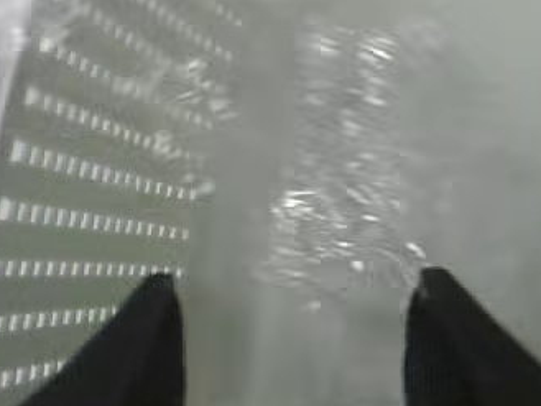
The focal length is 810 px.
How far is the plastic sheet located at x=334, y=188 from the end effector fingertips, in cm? 10.9cm
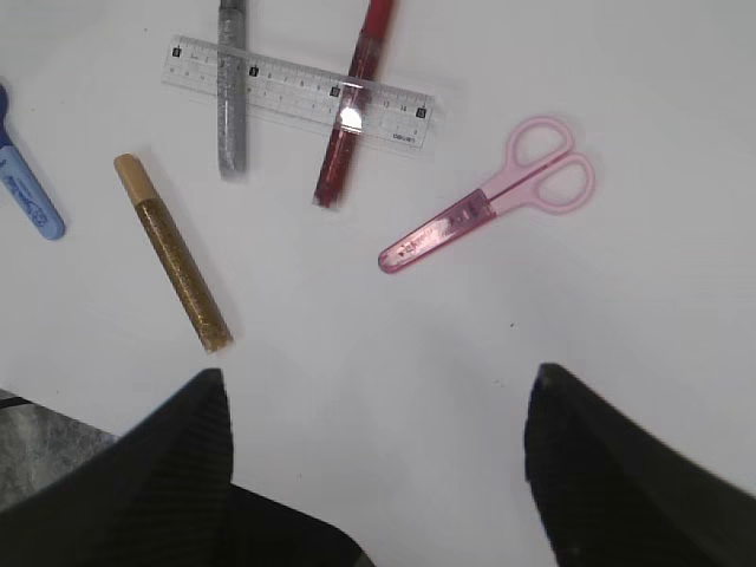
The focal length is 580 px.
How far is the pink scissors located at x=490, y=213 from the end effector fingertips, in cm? 20.5cm
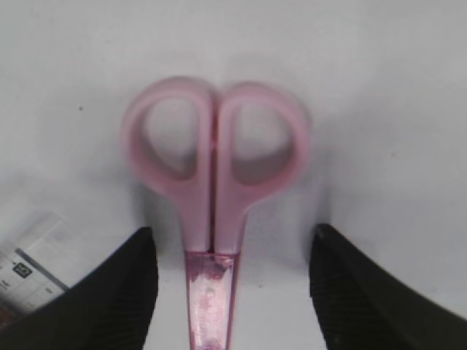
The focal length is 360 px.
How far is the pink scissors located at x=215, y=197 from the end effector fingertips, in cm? 1.7cm
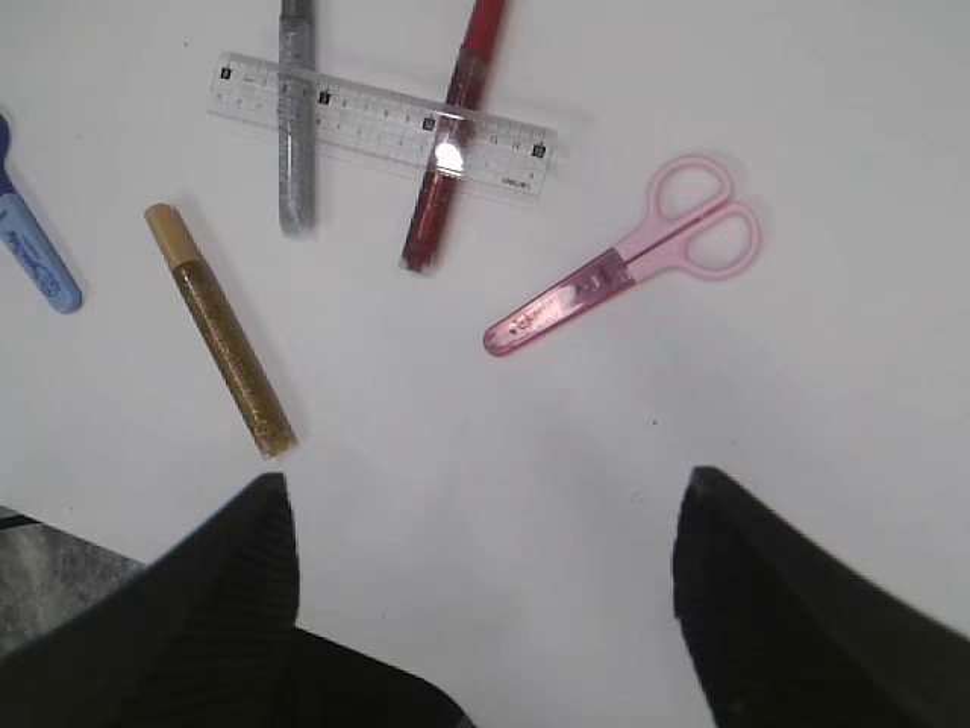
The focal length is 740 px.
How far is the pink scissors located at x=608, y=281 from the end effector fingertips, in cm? 20.4cm
